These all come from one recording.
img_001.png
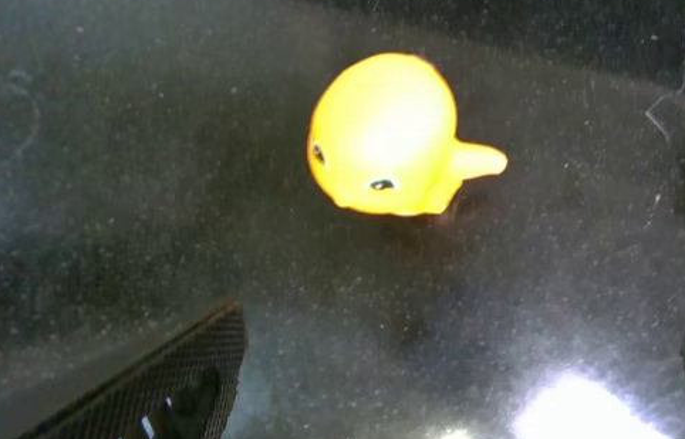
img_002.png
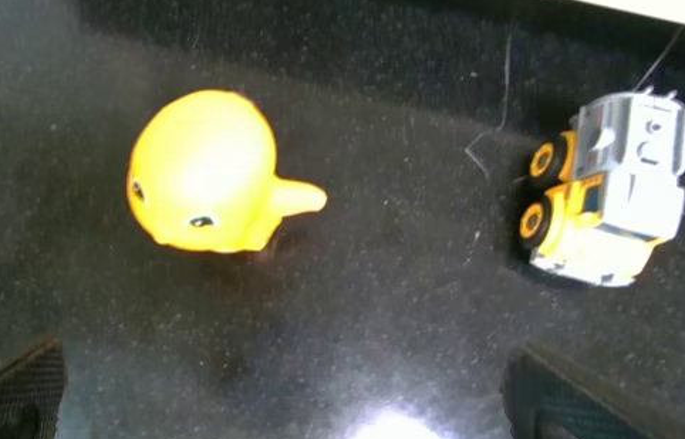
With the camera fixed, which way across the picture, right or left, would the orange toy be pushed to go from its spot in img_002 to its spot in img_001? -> right
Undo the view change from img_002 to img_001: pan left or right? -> right
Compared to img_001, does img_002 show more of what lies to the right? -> yes
